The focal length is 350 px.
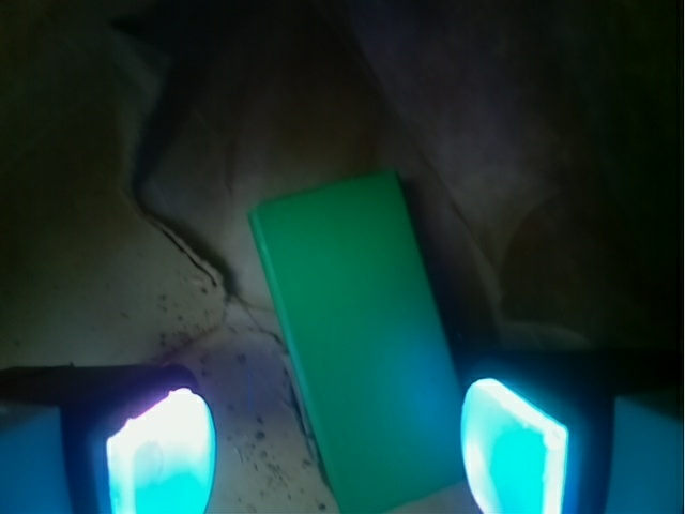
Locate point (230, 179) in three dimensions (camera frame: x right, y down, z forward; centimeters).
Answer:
(-2.3, -2.0, 8.7)

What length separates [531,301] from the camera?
85mm

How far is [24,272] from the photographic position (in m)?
0.089

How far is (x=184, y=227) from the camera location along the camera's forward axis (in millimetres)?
87

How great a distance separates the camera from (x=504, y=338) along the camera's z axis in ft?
0.280

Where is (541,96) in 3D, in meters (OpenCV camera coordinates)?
(0.054, -0.041, 0.085)

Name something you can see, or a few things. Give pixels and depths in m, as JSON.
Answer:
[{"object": "green block", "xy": [360, 343], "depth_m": 0.067}]

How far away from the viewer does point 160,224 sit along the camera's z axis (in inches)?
3.45

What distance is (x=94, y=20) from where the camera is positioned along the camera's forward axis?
87 millimetres

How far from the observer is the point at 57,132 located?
88 mm

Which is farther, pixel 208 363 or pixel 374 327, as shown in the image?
pixel 208 363

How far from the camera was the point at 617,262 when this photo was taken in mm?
84

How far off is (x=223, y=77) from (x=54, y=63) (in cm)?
4.9

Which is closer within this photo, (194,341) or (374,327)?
(374,327)

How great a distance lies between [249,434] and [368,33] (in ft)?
0.342

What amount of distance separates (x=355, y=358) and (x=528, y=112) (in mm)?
73

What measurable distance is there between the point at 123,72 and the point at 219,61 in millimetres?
26

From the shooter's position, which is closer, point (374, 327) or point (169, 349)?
point (374, 327)
